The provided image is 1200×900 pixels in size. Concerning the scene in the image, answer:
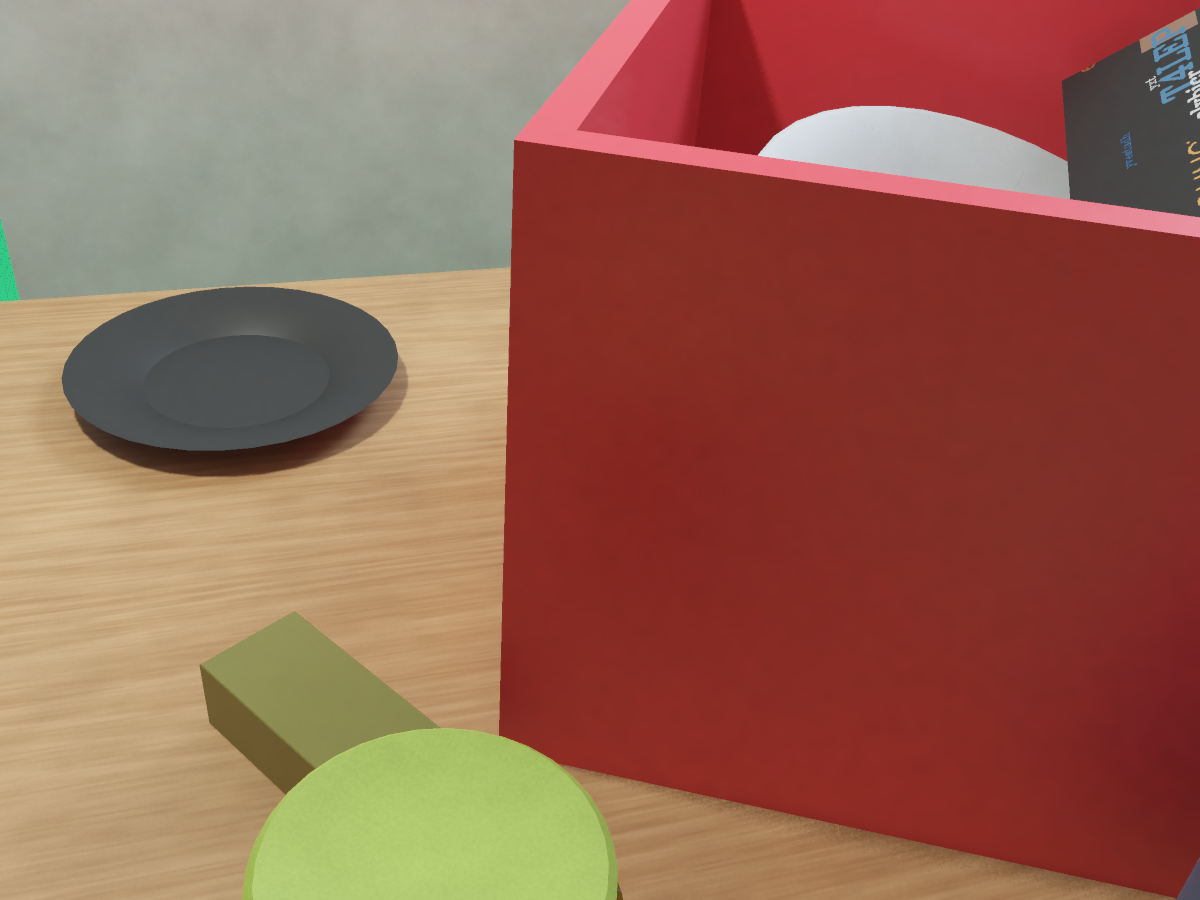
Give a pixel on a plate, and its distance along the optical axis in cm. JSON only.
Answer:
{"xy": [229, 368], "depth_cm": 60.4}

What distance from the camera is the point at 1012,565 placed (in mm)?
326

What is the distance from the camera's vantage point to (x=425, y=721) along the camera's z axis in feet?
1.263

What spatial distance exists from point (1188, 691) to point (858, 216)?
0.172 meters

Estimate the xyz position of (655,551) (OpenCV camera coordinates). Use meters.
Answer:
(0.016, 0.030, 0.351)

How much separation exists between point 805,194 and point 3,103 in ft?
2.283

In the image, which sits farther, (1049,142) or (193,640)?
(1049,142)

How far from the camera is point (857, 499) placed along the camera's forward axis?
32.6 cm

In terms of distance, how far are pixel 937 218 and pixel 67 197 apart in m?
0.728

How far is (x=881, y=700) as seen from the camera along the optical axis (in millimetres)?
363

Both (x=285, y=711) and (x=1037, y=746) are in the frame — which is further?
(x=285, y=711)

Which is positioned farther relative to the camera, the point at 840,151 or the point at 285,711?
the point at 840,151

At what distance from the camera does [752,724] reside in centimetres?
38.1

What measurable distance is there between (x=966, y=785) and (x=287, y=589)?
0.266 m

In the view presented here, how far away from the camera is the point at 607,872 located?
23.7 cm

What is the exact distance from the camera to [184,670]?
17.15 inches

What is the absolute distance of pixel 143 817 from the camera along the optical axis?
382 mm

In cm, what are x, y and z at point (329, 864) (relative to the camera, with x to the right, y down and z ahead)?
(-5.4, 8.2, 23.5)
